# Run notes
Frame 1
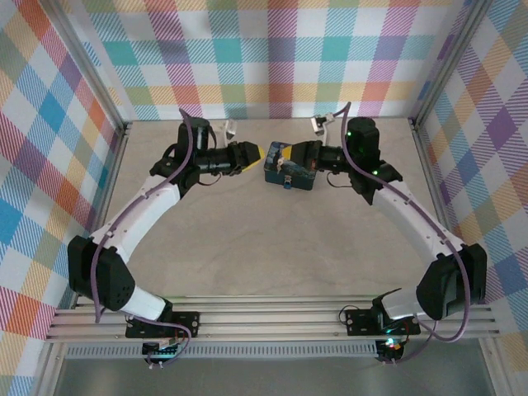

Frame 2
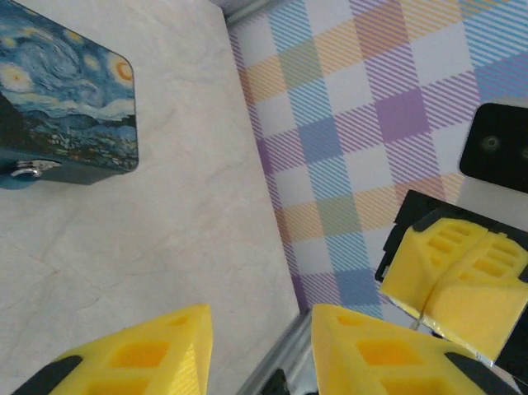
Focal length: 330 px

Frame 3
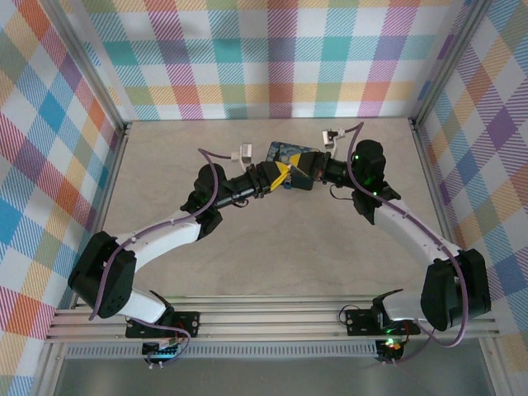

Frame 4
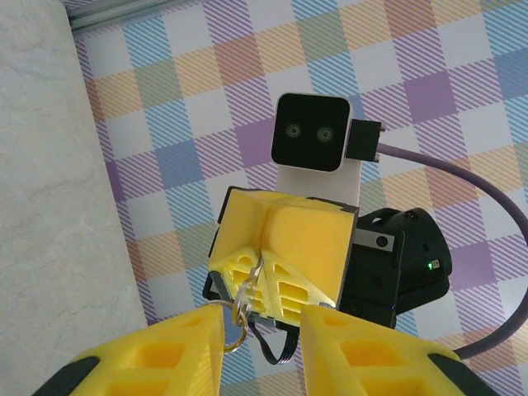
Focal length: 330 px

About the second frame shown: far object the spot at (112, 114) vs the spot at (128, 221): The spot at (128, 221)
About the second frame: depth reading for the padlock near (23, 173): 278 mm
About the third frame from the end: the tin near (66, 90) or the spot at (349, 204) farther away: The spot at (349, 204)
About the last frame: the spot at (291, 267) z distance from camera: 98 mm
